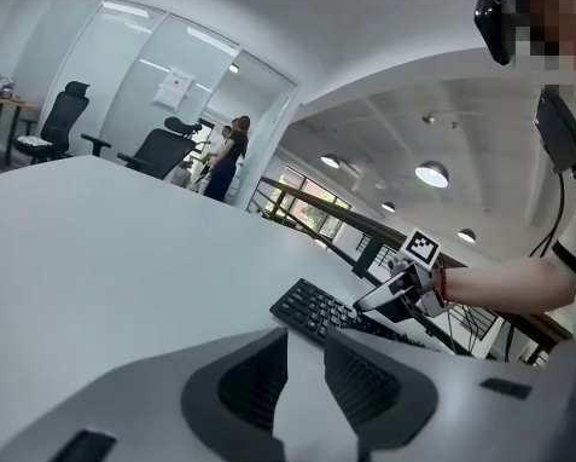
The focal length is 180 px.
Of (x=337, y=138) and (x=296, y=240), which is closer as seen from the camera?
(x=296, y=240)

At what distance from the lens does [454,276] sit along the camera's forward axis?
254mm

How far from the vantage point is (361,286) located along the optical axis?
57.5 centimetres

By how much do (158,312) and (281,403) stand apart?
15.7 cm

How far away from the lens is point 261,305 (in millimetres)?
268

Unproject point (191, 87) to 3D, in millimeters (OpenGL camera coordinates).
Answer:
(-1200, 1743, -1815)

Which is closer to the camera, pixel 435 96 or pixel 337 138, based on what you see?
pixel 435 96

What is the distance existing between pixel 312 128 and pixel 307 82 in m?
3.214

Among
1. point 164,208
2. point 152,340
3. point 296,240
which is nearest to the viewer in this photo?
point 152,340

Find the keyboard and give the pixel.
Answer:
(314, 306)

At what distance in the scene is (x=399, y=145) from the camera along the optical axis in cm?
382.8

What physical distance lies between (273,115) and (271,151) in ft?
2.068

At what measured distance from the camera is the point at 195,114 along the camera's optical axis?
196.3cm

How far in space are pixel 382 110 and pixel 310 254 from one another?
403.2 centimetres

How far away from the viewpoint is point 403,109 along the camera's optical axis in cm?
275.4

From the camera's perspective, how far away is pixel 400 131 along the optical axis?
335.6cm

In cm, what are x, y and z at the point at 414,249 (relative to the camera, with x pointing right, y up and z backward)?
(22.6, -3.2, -28.2)

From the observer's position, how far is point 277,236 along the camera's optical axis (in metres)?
0.673
